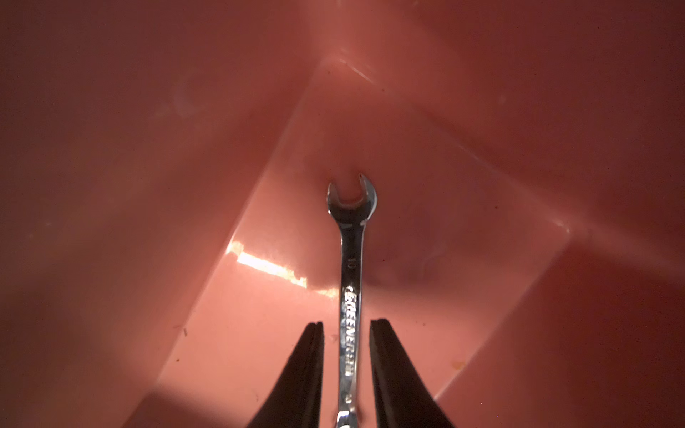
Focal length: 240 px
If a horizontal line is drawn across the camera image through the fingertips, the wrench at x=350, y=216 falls above it.
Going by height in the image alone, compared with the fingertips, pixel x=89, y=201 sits higher.
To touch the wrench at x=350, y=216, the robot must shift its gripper 1 mm to the left, 39 mm up and 30 mm forward.
